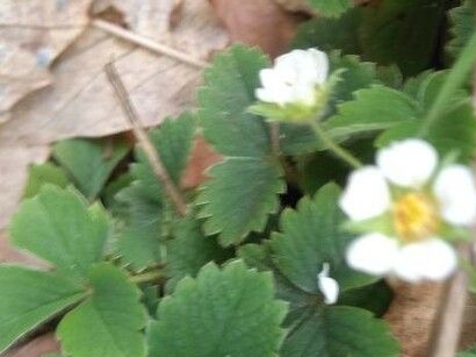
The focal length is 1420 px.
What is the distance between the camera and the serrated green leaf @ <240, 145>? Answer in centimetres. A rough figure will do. approximately 19 cm
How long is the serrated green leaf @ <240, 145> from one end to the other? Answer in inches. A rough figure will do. approximately 1 in
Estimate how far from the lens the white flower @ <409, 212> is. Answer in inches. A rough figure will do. approximately 6 in
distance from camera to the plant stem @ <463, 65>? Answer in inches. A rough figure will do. approximately 6 in
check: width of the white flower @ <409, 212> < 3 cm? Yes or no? yes
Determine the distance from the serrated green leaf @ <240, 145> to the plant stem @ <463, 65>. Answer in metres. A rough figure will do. approximately 0.04 m
